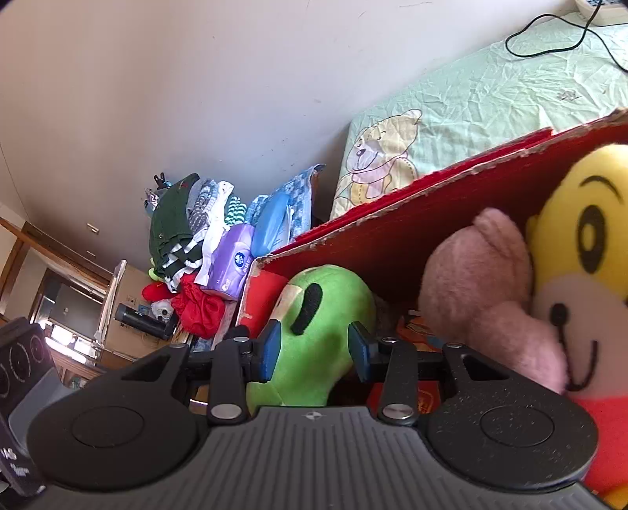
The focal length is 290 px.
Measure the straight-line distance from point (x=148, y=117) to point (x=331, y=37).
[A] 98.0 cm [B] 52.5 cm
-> B
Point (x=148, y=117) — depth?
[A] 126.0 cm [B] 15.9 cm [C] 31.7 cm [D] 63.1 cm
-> D
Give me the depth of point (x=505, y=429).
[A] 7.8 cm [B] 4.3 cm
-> B
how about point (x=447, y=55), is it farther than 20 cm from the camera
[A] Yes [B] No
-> A
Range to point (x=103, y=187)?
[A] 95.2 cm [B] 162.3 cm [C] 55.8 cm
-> A
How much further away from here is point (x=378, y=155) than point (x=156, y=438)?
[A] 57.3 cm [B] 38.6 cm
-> B
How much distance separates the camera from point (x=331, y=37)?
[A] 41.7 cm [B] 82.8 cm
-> A
